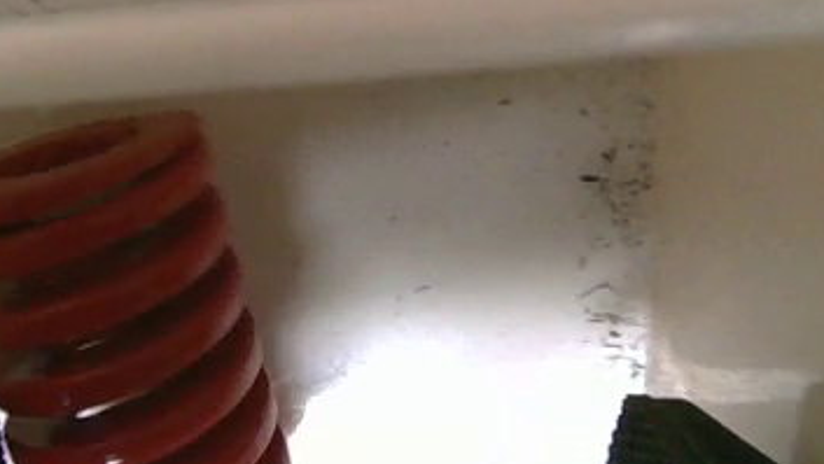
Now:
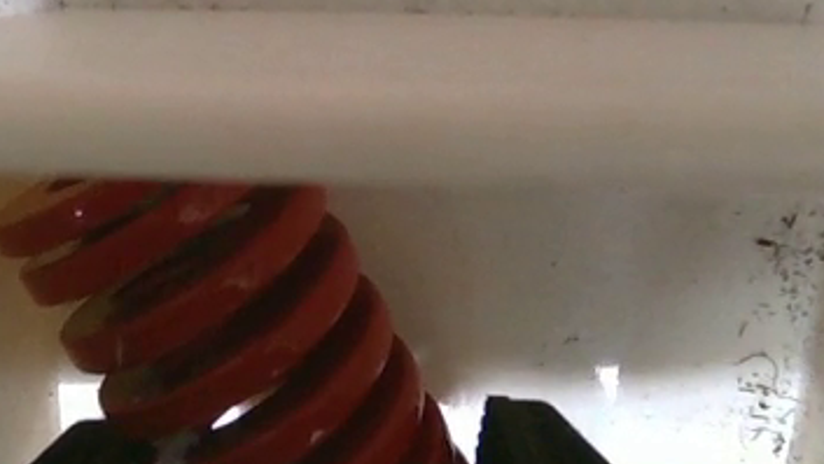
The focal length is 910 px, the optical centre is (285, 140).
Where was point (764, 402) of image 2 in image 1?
[614, 330]
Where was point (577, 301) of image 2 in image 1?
[424, 255]
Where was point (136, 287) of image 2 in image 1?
moved
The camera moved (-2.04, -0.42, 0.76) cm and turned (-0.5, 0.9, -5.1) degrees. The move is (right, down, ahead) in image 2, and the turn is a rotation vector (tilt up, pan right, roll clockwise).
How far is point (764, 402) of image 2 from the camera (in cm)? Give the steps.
Same point in image 1: (614, 330)
Lens distortion: small
Without the rotation = (614, 330) rotated by (0.5, -0.9, 5.1) degrees = (580, 348)
Parallax in x = 580 - 764 = -184 px
Pixels from centre = 580 - 285 = 295 px
Depth = (focal length * move right - pixels from centre * move ahead) / parallax = (910 * (-2.04) - 295 * 0.76) / (-184) = (-1856.4 - 224.2) / (-184) = -2080.6 / (-184) = 11.3 cm
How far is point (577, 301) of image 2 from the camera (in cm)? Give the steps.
Same point in image 1: (424, 255)
Lens distortion: small
Without the rotation = (424, 255) rotated by (0.5, -0.9, 5.1) degrees = (399, 258)
Parallax in x = 399 - 577 = -178 px
Pixels from centre = 399 - 285 = 114 px
Depth = (focal length * move right - pixels from centre * move ahead) / parallax = (910 * (-2.04) - 114 * 0.76) / (-178) = (-1856.4 - 86.64) / (-178) = -1943.04 / (-178) = 10.9 cm
